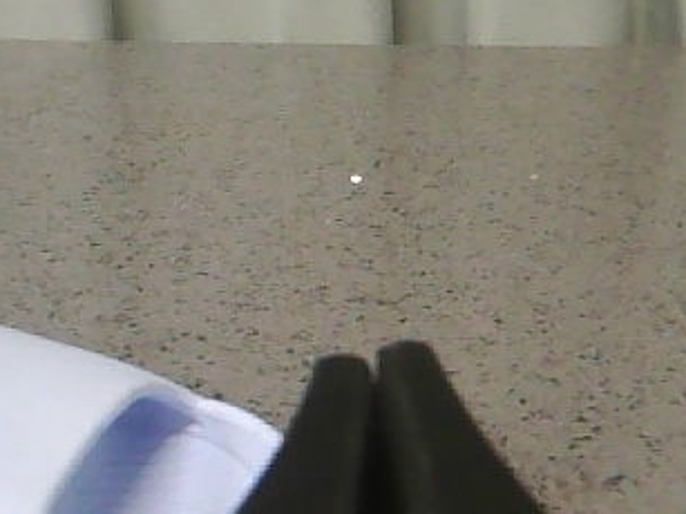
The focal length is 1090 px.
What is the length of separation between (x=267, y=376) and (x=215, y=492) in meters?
0.076

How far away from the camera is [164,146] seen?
483 mm

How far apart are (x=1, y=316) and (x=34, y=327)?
14 mm

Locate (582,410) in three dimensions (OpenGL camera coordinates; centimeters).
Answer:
(6.4, -4.1, -29.9)

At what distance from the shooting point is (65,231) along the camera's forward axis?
1.335ft

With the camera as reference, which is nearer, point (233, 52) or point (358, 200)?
point (358, 200)

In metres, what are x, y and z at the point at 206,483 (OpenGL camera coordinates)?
(-0.029, -0.049, -0.247)

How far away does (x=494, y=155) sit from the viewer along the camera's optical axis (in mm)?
468

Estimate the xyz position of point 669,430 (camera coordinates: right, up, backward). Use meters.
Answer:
(0.085, -0.045, -0.290)

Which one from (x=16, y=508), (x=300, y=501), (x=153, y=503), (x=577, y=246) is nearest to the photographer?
(x=300, y=501)

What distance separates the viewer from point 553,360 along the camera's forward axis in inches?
12.64

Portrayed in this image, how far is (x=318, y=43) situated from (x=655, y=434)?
0.396 meters

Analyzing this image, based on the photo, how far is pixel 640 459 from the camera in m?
0.280

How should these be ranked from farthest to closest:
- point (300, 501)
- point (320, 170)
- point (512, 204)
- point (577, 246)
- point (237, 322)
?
point (320, 170) → point (512, 204) → point (577, 246) → point (237, 322) → point (300, 501)

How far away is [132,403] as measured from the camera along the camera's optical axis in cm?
24.3

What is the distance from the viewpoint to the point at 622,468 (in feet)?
0.906

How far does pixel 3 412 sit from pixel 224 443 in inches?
2.09

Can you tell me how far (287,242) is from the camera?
1.297 ft

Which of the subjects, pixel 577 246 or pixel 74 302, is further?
pixel 577 246

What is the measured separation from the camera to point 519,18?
0.619 meters

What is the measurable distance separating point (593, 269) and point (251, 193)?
0.461ft

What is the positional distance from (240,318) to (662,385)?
128 millimetres
